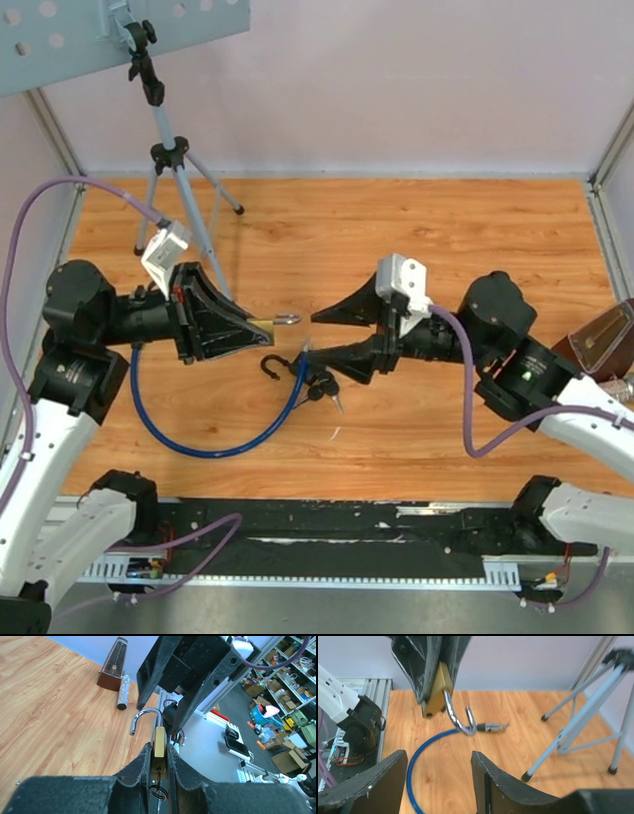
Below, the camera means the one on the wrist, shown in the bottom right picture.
Is the gripper pointing at the padlock at (437,693) tightly enough, meaning within 0.046 meters? Reply YES or NO.
YES
What is the remaining forward travel for the fingers to reach the padlock at (437,693)?
0.043 meters
